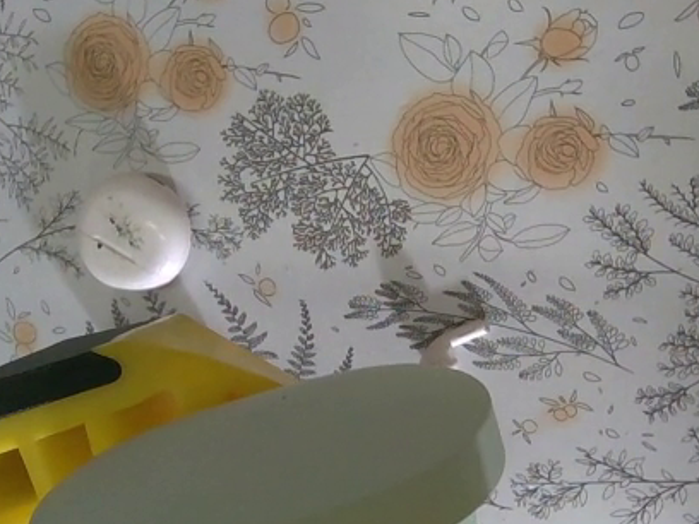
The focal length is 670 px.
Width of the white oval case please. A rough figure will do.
I'd estimate 0.05 m.
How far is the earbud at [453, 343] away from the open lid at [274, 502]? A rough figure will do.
It comes to 0.20 m.
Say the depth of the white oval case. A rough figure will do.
Somewhere near 0.27 m.
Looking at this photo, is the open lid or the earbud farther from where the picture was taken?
I think the earbud.
